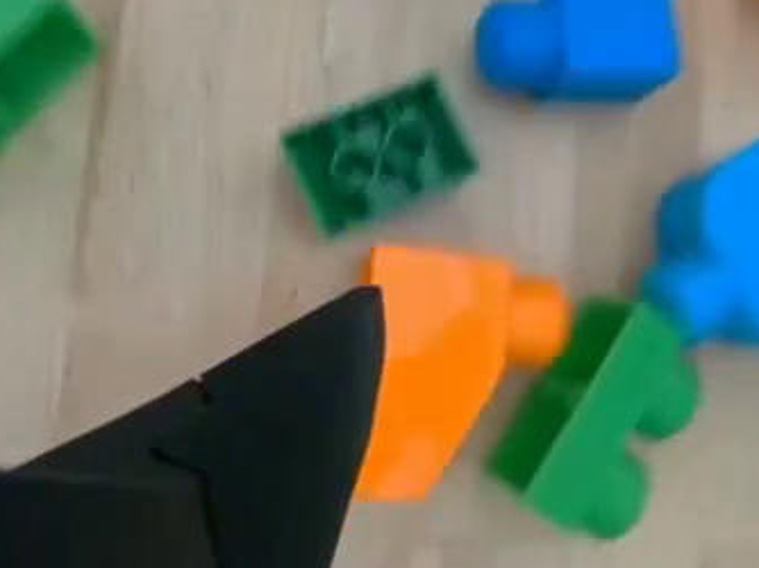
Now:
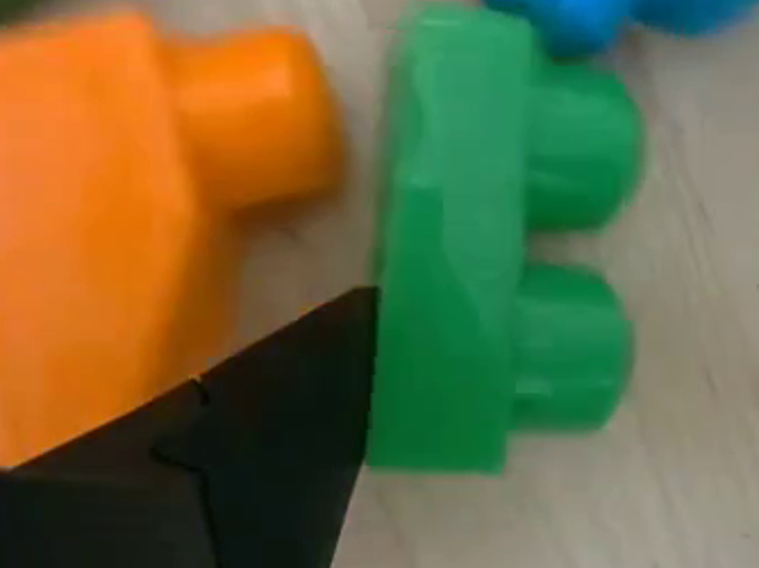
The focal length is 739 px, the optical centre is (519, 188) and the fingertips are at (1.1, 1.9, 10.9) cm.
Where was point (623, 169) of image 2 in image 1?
[690, 414]
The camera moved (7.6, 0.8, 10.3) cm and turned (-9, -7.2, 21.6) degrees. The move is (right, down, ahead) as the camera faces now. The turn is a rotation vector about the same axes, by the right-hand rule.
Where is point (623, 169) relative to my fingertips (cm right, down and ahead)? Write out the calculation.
Match in image 1: (690, 414)
Lens distortion: small
With the camera's turn undone = (690, 414) rotated by (9, 7.2, -21.6) degrees = (835, 205)
Shift in x = 835 − 623 = 212 px
Pixels from centre = 835 − 519 = 316 px
Depth = (focal length × move right − pixels from centre × move ahead) / shift = (739 × 7.6 − 316 × 10.3) / 212 = (5616.4 − 3254.8) / 212 = 2361.6 / 212 = 11.1 cm
Right of the camera = (x − centre x) × depth / focal length = (623 − 519) × 11.1 / 739 = 1.6 cm
Down from the camera = (y − centre y) × depth / focal length = (169 − 188) × 11.1 / 739 = -0.3 cm
Offset = (right, down, depth) − fingertips = (1.6, -0.3, 11.1) − (1.1, 1.9, 10.9) = (0.5, -2.2, 0.2) cm
Between the fingers? no
